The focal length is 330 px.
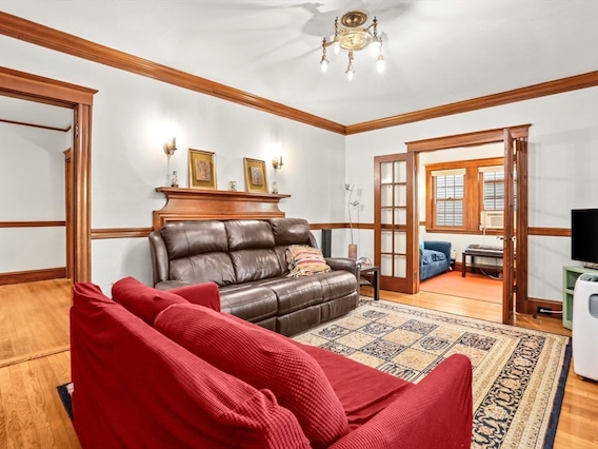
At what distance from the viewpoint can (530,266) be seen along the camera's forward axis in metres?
4.11

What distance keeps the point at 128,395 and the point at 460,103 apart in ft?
16.1

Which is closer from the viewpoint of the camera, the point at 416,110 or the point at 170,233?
the point at 170,233

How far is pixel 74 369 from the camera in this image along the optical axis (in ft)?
5.62

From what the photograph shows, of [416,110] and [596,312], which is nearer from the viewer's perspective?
[596,312]

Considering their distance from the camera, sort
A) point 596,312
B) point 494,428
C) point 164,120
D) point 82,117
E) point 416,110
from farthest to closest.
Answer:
1. point 416,110
2. point 164,120
3. point 82,117
4. point 596,312
5. point 494,428

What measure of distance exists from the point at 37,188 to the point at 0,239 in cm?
100

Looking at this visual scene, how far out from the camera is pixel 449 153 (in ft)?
24.1

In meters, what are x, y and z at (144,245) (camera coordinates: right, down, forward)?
(-1.55, 0.21, 3.30)

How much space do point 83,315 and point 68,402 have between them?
3.88 feet

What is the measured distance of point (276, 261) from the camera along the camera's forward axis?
391 cm

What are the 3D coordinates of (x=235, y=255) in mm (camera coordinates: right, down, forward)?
(-697, 338, 3602)

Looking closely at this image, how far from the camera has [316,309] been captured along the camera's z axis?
3389mm

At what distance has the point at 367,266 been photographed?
460cm

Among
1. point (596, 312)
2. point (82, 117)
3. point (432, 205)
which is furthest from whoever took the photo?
point (432, 205)

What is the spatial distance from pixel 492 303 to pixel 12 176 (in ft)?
24.9

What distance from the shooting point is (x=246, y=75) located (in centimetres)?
358

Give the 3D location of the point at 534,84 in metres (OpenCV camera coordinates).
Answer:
(2.73, -1.62, 3.92)

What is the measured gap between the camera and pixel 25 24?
2.52 meters

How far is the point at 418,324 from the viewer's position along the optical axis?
3.59 metres

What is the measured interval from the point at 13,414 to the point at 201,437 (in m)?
2.14

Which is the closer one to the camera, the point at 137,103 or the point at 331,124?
the point at 137,103

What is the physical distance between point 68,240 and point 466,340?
241 inches
